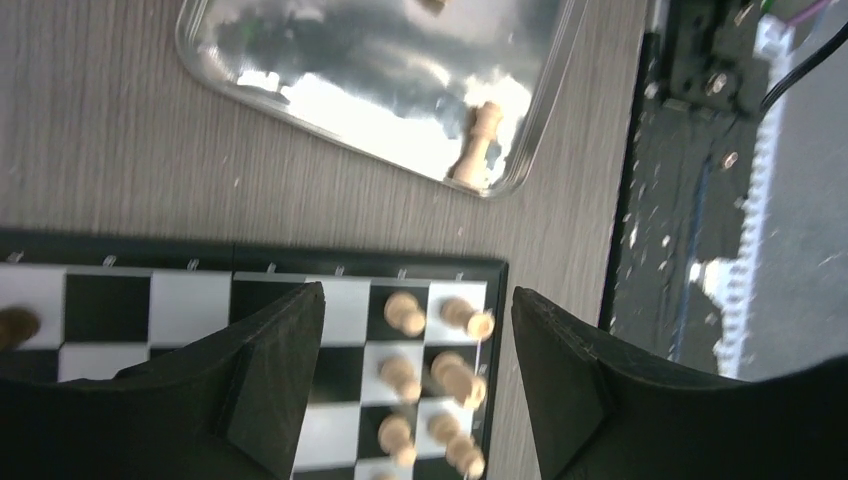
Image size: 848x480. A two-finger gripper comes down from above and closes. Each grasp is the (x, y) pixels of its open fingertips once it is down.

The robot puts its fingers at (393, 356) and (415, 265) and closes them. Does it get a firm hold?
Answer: Yes

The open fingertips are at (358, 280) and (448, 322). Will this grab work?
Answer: No

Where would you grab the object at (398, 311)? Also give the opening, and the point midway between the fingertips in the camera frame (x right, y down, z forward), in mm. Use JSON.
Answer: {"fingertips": [[376, 338], [422, 280]], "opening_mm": 37, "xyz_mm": [-12, 34, 216]}

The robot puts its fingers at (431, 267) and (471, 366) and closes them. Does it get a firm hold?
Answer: No

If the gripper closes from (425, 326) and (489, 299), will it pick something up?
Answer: Yes

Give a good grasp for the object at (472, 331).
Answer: [[450, 283], [471, 342]]

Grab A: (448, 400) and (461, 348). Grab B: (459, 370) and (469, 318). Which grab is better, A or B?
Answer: A

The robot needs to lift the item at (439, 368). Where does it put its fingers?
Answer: [[418, 384], [480, 367]]

